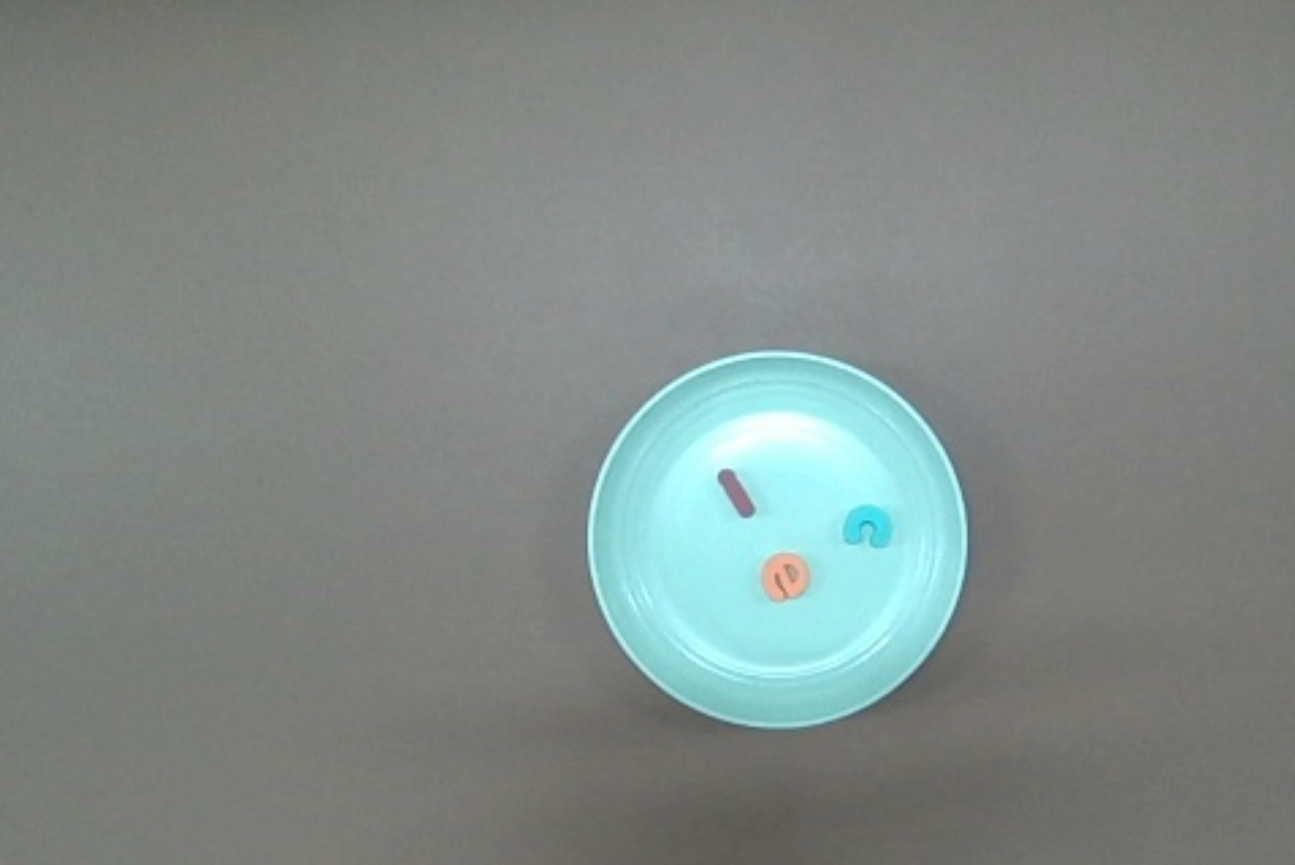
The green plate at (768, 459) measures 20 cm across.
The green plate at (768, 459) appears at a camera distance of 56 cm.
